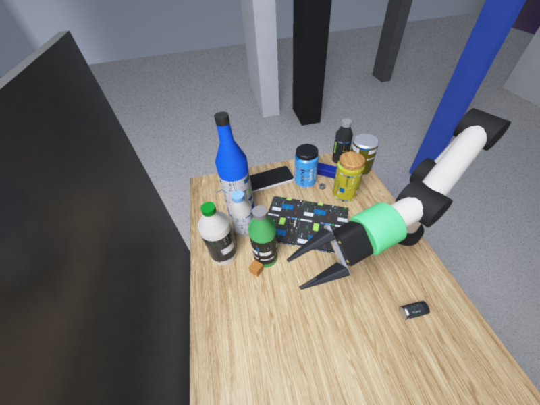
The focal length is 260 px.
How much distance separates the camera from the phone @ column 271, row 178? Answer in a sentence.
Relative to the camera, the phone @ column 271, row 178 sits at a depth of 82.2 centimetres.
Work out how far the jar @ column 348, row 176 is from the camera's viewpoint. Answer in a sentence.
The camera sees the jar @ column 348, row 176 at a depth of 66.8 centimetres.
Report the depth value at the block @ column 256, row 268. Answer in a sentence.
The camera sees the block @ column 256, row 268 at a depth of 59.5 centimetres.
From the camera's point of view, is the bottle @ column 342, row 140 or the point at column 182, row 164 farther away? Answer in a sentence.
As for the point at column 182, row 164 and the bottle @ column 342, row 140, the farther away is the point at column 182, row 164.
